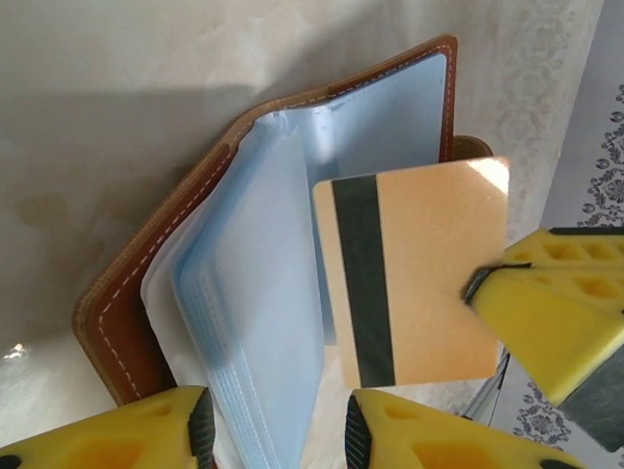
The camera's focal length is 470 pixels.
For this image, determine the depth of the spot at (228, 154). Reply in plain English. The camera depth at the spot at (228, 154) is 4in.
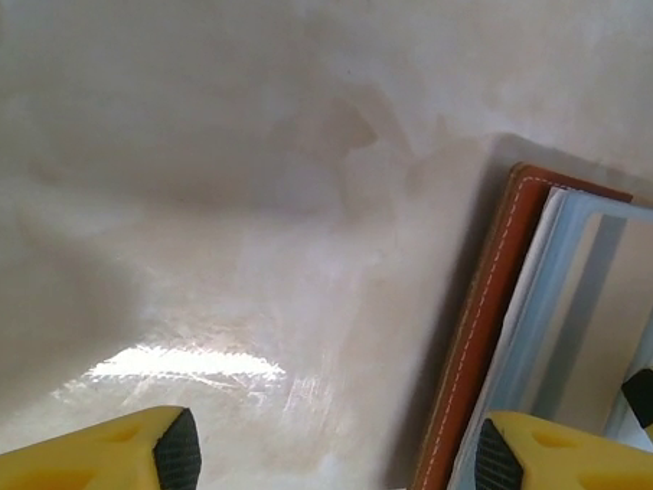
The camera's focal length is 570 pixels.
For this image, determine the depth of the spot at (97, 327). Reply in plain English. The camera depth at the spot at (97, 327) is 4in.
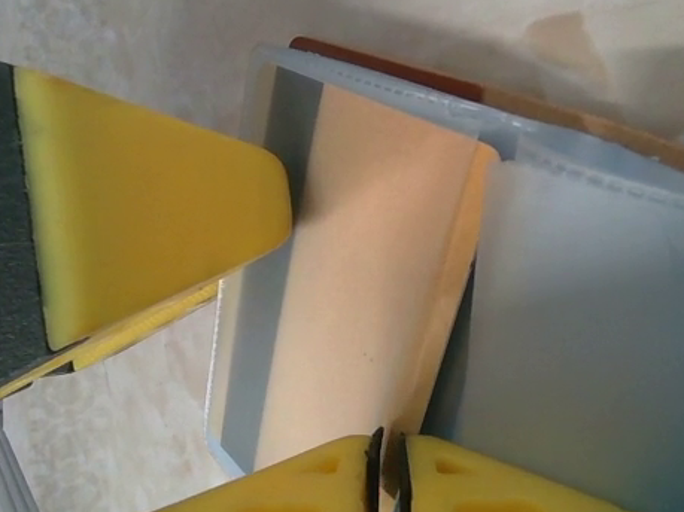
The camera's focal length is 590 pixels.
For this image, determine the depth of the spot at (26, 366). Reply in plain English. The camera depth at the spot at (26, 366) is 3in.
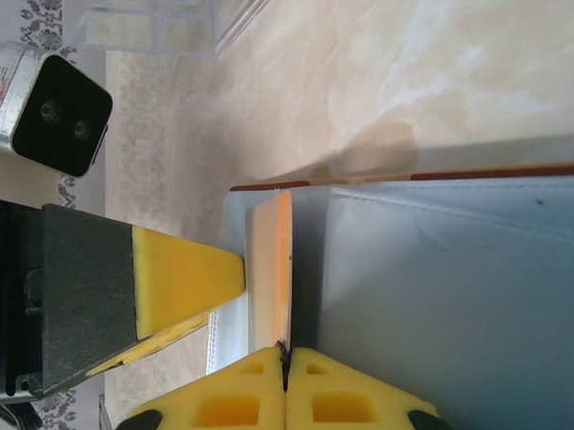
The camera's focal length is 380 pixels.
For this image, determine the depth of the spot at (76, 132). Reply in plain English. The camera depth at the spot at (76, 132) is 7in.
